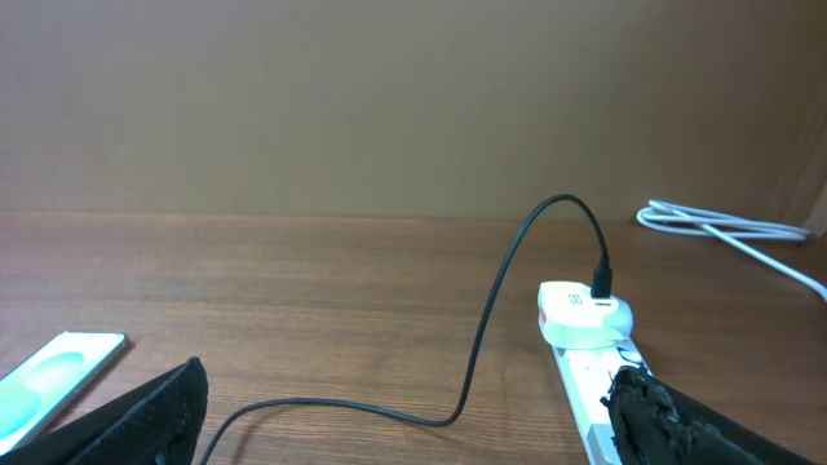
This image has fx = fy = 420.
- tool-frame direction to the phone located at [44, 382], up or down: down
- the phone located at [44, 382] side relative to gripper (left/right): left
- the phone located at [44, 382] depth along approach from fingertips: 6.9 in
